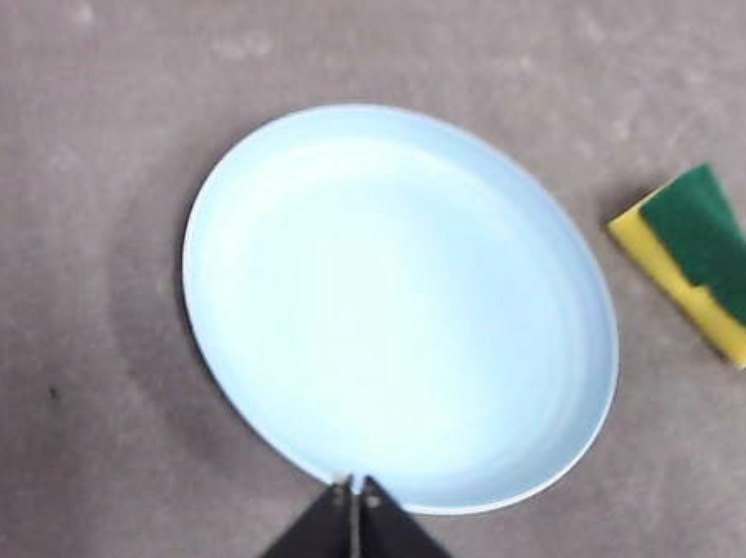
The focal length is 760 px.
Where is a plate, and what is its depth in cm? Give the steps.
Location: (400, 309)
Edge pixels: (185, 234), (615, 380)
Size in pixels = √((615 − 185)² + (380 − 234)²) = 454 px
Actual size ≈ 20.2 cm
Depth = focal length × actual size ÷ size in pixels = 760 × 20.2 ÷ 454 = 33.8 cm
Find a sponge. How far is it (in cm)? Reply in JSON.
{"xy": [741, 293], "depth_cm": 40.5}
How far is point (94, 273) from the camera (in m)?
0.313
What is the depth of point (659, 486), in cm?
36.0
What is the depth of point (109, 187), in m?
0.332
